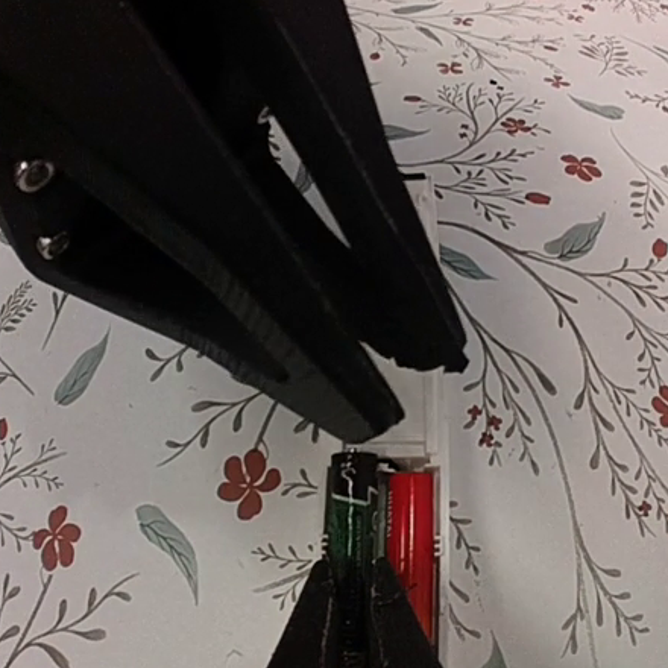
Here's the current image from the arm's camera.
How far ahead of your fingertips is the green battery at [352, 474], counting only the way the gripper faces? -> 0.02 m
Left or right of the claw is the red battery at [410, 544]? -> Right
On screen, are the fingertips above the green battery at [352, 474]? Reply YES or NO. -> NO
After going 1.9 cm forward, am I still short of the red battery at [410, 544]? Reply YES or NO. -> NO
